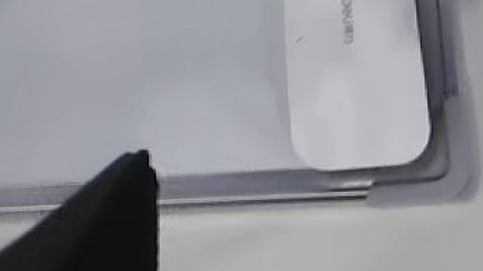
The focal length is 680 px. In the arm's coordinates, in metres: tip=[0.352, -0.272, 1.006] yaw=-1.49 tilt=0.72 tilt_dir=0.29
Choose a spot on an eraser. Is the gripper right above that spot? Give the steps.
Eraser: at (352, 34)
Going straight down, the gripper lands at: (403, 223)
Offset right in the picture ≈ -0.017 m
Offset up in the picture ≈ 0.082 m
Picture right, in the arm's axes = (cos(yaw), sin(yaw)) = (cos(-1.49), sin(-1.49)) = (0.081, -0.997)
Picture up, in the arm's axes = (-sin(yaw), cos(yaw)) = (0.997, 0.081)
Move = offset right × picture right + offset up × picture up = -0.017 × (0.081, -0.997) + 0.082 × (0.997, 0.081) = (0.080, 0.024) m
Goal = tip + move = (0.352, -0.272) + (0.080, 0.024) = (0.432, -0.248) m
Distance to move = √(0.080² + 0.024²) = 0.084 m
Lined up (within 0.02 m)? 0.084 ≥ 0.02, so no
